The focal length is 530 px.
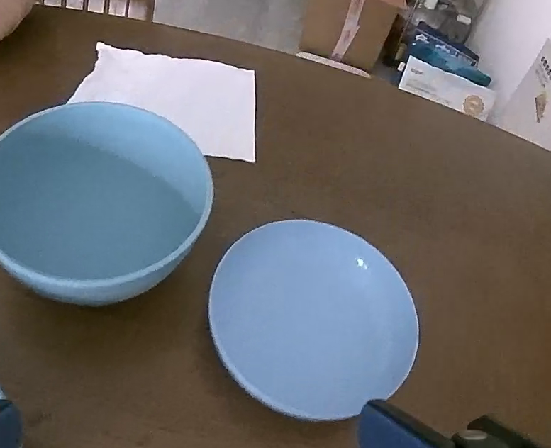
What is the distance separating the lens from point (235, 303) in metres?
0.341

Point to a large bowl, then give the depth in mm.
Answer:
(91, 203), 364 mm

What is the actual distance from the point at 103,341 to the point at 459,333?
0.269 m

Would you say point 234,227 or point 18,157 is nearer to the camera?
point 18,157

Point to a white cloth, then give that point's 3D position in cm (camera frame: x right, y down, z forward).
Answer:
(180,96), at (-8.5, -11.9, 47.8)

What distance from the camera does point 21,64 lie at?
462 mm

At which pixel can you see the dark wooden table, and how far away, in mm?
[442, 199], 486 mm

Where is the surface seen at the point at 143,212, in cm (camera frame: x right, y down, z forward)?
(-9.3, -0.9, 36.8)

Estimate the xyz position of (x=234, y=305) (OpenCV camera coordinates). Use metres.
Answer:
(-0.026, 0.053, 0.339)

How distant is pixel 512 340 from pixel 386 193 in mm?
169

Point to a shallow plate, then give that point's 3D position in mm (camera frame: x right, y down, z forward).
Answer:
(313, 320), at (27, 66, 362)

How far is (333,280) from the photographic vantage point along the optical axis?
0.382m

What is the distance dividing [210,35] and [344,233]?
29.8 centimetres

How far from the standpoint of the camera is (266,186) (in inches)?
17.14

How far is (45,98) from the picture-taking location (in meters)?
0.440

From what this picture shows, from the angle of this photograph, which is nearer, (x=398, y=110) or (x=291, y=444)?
(x=291, y=444)

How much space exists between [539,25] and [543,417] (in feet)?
4.588

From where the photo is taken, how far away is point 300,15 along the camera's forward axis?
2.249 m

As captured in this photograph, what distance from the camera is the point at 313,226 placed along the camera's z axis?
37.9cm

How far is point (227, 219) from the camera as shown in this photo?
40.4cm
